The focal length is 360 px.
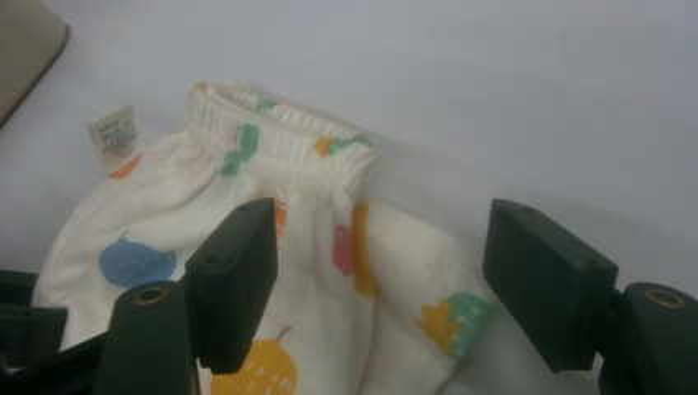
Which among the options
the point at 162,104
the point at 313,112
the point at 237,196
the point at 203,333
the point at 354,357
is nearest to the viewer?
the point at 203,333

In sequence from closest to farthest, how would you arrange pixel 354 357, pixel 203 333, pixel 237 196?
1. pixel 203 333
2. pixel 354 357
3. pixel 237 196

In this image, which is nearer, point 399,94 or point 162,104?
point 399,94

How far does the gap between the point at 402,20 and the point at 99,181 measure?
0.606ft

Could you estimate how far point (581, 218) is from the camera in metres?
0.114

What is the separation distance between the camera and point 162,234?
14.6 cm

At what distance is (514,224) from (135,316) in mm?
78

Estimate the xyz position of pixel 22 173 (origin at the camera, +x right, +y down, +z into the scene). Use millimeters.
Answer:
(-211, -15, 230)

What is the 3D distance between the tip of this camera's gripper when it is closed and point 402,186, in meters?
0.030

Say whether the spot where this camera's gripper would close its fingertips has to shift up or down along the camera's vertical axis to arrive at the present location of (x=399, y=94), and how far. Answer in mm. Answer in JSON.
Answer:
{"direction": "up", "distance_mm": 51}

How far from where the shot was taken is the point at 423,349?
109mm

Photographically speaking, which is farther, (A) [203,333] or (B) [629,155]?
(B) [629,155]

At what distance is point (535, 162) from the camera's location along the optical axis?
0.409ft

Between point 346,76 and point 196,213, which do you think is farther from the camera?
point 346,76

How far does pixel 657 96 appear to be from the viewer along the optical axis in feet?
0.392

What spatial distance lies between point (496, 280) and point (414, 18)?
0.428 ft

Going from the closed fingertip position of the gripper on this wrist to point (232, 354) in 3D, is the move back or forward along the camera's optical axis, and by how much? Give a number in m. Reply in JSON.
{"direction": "back", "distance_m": 0.042}

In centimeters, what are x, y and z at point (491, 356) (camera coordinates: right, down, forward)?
(4.3, 4.8, 10.7)

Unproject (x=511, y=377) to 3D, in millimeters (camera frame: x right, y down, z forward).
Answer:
(48, 53, 104)

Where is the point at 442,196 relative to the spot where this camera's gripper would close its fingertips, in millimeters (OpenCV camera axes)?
(25, -7, 19)

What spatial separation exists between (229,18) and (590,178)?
0.208 meters

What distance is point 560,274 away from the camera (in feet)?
0.223

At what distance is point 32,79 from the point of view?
0.859 ft

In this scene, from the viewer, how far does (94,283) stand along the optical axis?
147mm

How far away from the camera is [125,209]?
0.490 feet

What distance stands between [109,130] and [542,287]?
17.7 centimetres
